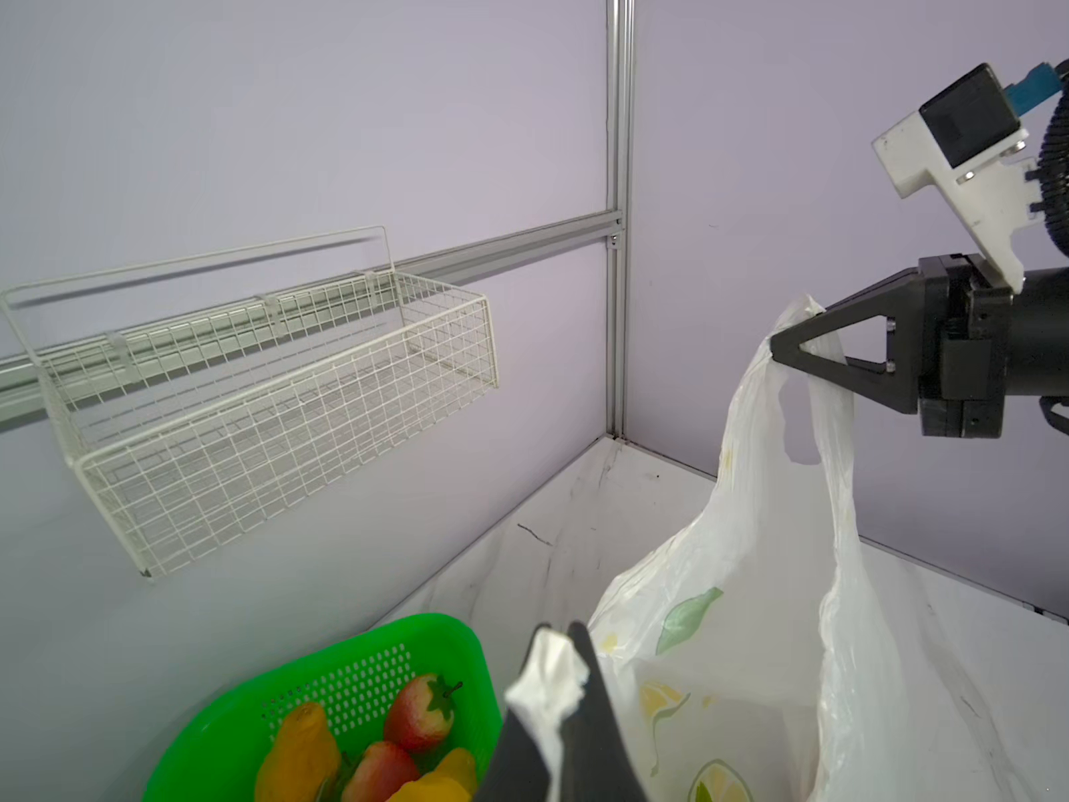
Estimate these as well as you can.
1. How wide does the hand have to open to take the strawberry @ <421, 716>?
0.059 m
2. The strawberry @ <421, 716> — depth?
0.419 m
